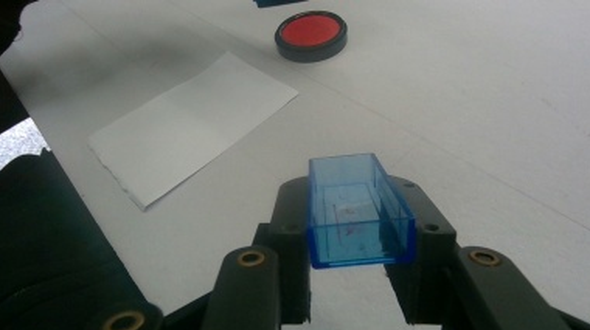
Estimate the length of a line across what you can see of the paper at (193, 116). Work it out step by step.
Real size ≈ 15.1 cm
Opposite edges: (113, 175), (259, 70)
Size in pixels = √((259 − 113)² + (175 − 70)²) = 180 px
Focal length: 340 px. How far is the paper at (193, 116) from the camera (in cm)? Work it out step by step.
Distance from the camera = focal length × real size ÷ size in pixels = 340 × 15.1 ÷ 180 = 28.5 cm
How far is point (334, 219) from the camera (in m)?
0.09
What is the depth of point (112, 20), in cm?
40.4
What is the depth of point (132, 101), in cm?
30.6
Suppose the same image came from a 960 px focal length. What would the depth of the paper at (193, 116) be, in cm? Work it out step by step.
Distance from the camera = focal length × real size ÷ size in pixels = 960 × 15.1 ÷ 180 = 80.5 cm
